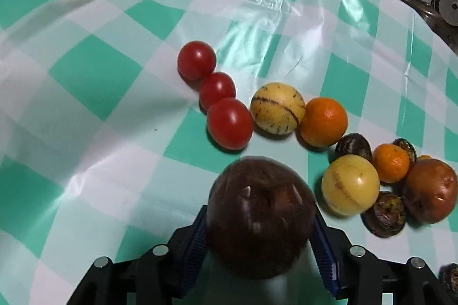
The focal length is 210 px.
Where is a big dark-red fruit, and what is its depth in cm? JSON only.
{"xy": [260, 216], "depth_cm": 8.2}
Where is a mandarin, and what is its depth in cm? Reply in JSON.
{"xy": [392, 162], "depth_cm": 17.0}
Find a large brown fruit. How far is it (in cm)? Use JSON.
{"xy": [431, 190], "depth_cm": 13.7}
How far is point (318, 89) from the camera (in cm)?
20.3
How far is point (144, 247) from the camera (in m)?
0.10
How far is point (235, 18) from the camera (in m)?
0.19
